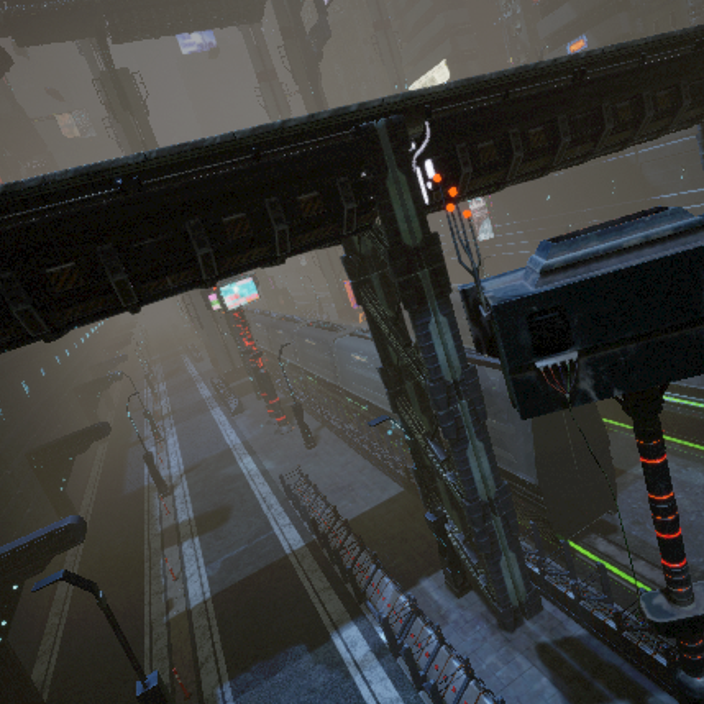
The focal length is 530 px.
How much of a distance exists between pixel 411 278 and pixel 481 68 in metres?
66.5

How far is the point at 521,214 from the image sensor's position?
46526 millimetres

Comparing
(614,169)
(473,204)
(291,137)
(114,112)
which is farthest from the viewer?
(473,204)

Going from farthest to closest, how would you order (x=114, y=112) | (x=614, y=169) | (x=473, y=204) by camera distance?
(x=473, y=204) > (x=114, y=112) > (x=614, y=169)

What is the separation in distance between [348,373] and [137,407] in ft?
103

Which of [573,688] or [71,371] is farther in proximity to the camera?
[71,371]

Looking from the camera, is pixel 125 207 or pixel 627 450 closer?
pixel 125 207

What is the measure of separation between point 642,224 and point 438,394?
679cm

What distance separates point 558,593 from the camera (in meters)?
12.5

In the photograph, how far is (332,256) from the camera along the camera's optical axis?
62079 mm

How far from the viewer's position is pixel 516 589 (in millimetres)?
12661

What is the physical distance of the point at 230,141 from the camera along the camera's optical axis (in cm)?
815

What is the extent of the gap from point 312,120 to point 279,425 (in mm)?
25496

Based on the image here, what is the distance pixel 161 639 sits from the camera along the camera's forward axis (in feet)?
56.7

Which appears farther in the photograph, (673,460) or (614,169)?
(614,169)

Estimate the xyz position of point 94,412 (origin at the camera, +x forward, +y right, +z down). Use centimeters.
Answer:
(4336, -2015, 477)

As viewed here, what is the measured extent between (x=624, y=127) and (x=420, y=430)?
881cm

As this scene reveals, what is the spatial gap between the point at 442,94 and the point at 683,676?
979 centimetres

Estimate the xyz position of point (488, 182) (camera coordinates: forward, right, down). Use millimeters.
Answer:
(11152, 2982, -3670)

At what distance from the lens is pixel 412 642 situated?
42.2ft

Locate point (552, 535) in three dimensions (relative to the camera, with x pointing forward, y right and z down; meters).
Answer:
(14.98, 5.90, 5.38)

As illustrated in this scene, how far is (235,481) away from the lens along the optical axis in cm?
2727

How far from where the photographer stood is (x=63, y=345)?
47.6m
